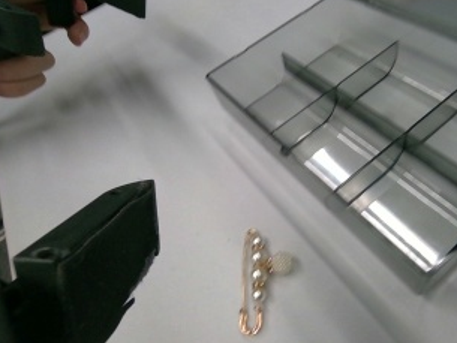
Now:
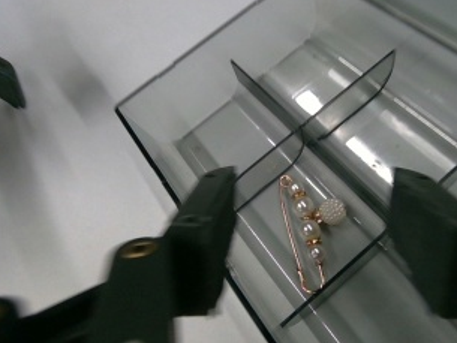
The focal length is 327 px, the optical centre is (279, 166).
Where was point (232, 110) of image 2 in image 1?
[278, 92]
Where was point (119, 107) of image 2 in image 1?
[208, 75]
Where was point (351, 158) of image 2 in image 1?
[369, 115]
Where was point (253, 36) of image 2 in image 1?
[298, 37]
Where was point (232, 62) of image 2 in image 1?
[283, 55]
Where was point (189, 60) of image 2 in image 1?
[256, 48]
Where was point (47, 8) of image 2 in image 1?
[130, 35]
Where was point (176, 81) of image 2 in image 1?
[245, 63]
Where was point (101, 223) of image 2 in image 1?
[180, 169]
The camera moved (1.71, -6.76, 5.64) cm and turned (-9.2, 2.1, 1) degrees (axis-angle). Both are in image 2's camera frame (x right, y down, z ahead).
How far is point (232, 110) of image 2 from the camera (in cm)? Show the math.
Match in image 1: (278, 92)
Lens distortion: small
Corrected for the turn = (278, 92) rotated by (9.2, -2.1, -1) degrees = (264, 34)
Parallax in y = 34 - 110 = -76 px
Pixels from centre = 34 - 166 = -132 px
Depth = (focal length * move down - pixels from centre * move ahead) / parallax = (327 * (-6.76) - (-132) * 5.64) / (-76) = (-2210.52 - (-744.48)) / (-76) = -1466.04 / (-76) = 19.3 cm
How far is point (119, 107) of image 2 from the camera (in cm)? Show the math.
Match in image 1: (208, 75)
Lens distortion: small
Corrected for the turn = (208, 75) rotated by (9.2, -2.1, -1) degrees = (188, 16)
Parallax in y = 16 - 107 = -91 px
Pixels from centre = 16 - 166 = -150 px
Depth = (focal length * move down - pixels from centre * move ahead) / parallax = (327 * (-6.76) - (-150) * 5.64) / (-91) = (-2210.52 - (-846)) / (-91) = -1364.52 / (-91) = 15.0 cm
